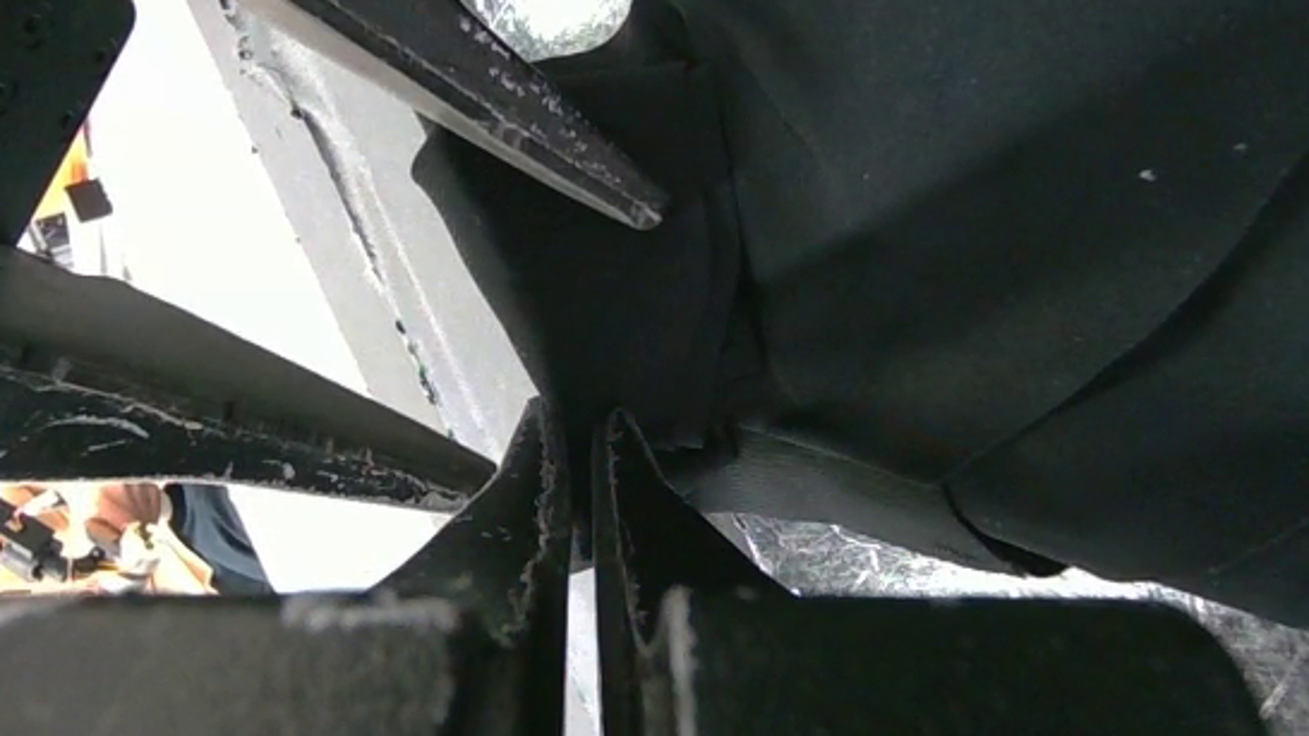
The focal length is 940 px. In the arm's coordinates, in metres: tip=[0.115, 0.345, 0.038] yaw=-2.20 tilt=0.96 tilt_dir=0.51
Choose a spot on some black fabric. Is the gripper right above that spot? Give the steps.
Black fabric: at (1027, 65)
Where the gripper would land: (702, 360)
Offset right in the picture: about 0.046 m
Offset up in the picture: about 0.062 m
Picture right, in the arm's axes = (cos(yaw), sin(yaw)) = (cos(-2.20), sin(-2.20)) = (-0.589, -0.808)
Picture up, in the arm's axes = (-sin(yaw), cos(yaw)) = (0.808, -0.589)
Move = offset right * picture right + offset up * picture up = 0.046 * (-0.589, -0.808) + 0.062 * (0.808, -0.589) = (0.023, -0.074) m
Target = tip + move = (0.115, 0.345) + (0.023, -0.074) = (0.138, 0.271) m
Distance to move = sqrt(0.023^2 + (-0.074)^2) = 0.077 m
Lined up (within 0.02 m)? 0.077 >= 0.02, so no
